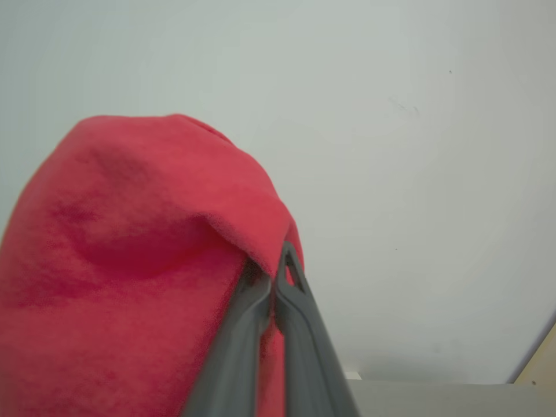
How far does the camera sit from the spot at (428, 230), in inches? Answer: 24.4 inches
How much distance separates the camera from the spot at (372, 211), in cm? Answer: 57.5 centimetres
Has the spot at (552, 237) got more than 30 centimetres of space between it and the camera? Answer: Yes
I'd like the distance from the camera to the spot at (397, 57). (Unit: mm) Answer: 510 millimetres
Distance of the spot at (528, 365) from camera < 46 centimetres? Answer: No
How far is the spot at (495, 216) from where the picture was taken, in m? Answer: 0.650 metres
